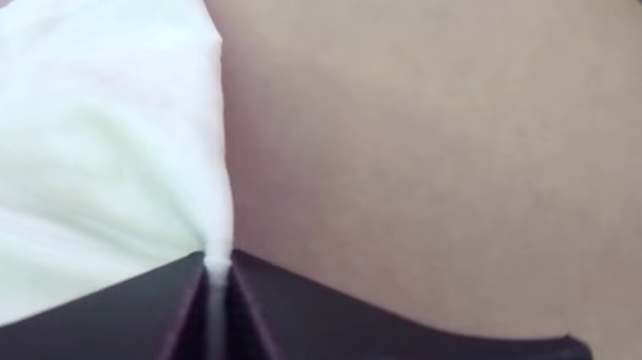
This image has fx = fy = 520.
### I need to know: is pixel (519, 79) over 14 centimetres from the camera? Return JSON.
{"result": true}

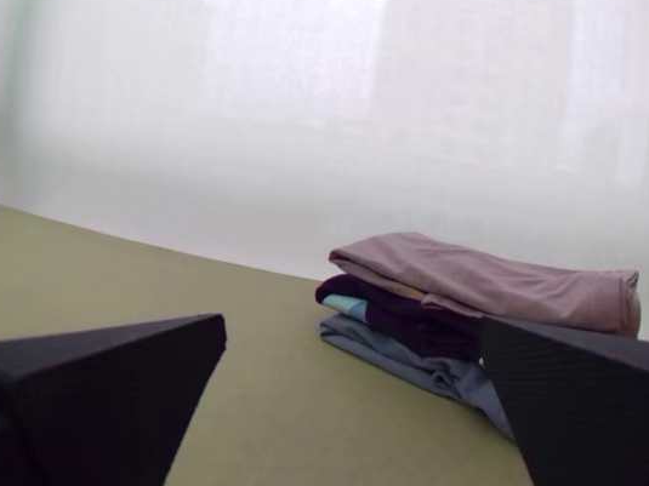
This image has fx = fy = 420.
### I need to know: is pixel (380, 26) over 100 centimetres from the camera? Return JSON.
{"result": false}

